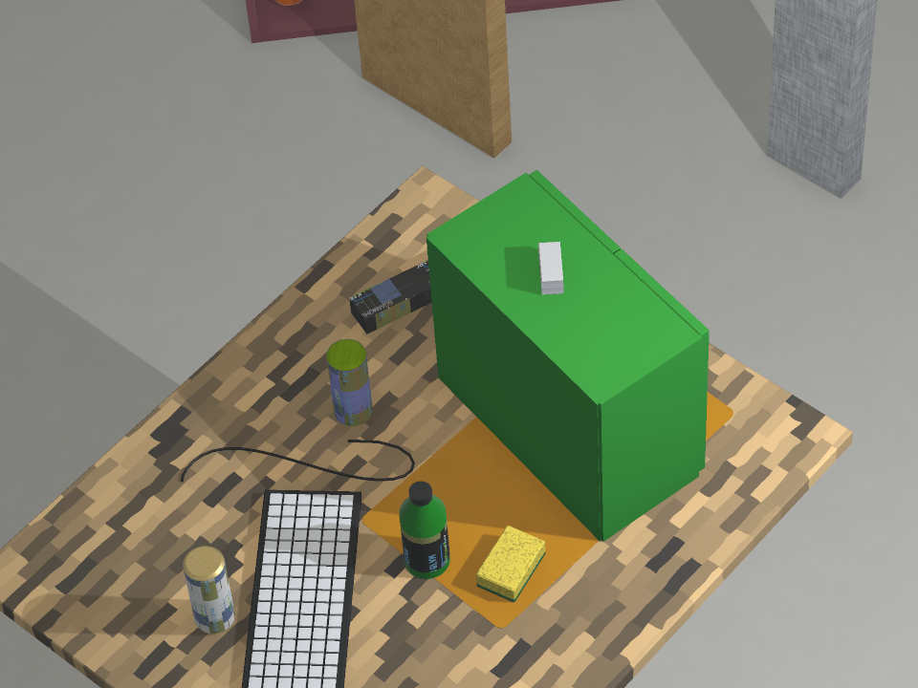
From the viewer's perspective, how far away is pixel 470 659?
3.845 m

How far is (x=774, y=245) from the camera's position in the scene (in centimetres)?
529.0

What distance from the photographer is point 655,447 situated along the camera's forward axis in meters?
3.870

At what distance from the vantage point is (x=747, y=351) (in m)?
5.149

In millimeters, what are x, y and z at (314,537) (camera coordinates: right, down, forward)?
(-191, 255, 3951)

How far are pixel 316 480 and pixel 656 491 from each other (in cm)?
46.0

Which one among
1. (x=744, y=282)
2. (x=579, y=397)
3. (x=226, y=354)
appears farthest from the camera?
(x=744, y=282)

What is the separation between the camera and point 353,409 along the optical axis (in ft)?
13.272

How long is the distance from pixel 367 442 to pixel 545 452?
0.268 metres

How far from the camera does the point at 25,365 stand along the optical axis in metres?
5.204

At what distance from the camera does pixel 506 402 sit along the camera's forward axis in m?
3.959

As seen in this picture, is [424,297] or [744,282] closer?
[424,297]

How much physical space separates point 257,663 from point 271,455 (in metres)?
0.337

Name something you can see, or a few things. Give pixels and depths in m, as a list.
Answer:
- can (208, 590): 3.801 m
- keyboard (302, 590): 3.905 m

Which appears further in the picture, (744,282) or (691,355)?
(744,282)

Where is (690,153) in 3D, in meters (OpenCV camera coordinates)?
(0.420, -0.346, 5.430)

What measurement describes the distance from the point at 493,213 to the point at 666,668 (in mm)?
1143

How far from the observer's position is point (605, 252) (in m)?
3.853
